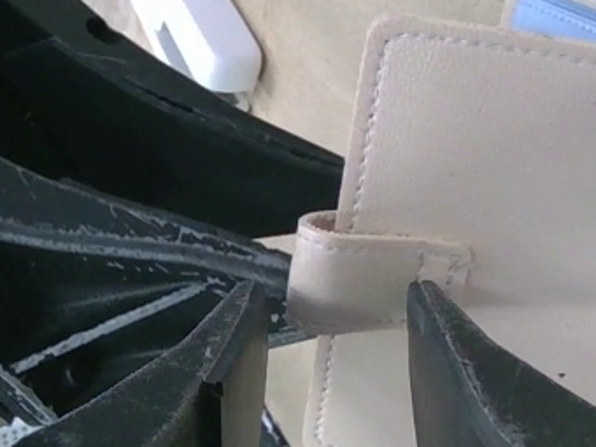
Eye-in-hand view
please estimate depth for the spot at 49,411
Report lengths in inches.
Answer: 7.0 inches
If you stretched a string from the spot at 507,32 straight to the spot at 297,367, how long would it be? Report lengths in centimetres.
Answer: 23.8 centimetres
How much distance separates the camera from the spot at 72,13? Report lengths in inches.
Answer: 7.3 inches
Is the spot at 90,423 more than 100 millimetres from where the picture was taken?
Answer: no
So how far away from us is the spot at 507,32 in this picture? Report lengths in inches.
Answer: 5.2 inches
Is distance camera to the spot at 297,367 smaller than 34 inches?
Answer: yes
